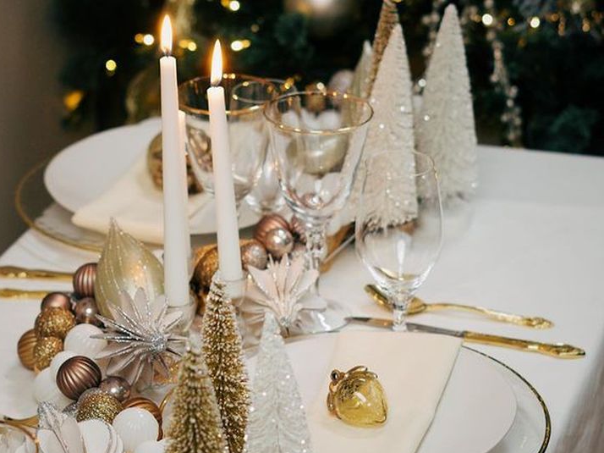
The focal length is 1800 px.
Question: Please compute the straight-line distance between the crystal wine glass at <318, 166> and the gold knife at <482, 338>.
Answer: 21.5 cm

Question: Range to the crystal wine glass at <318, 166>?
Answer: 161.2 cm

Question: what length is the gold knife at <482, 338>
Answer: 21.6 cm

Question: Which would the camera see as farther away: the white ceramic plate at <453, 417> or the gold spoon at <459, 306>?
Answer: the gold spoon

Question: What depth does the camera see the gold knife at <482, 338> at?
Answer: 163.2 cm

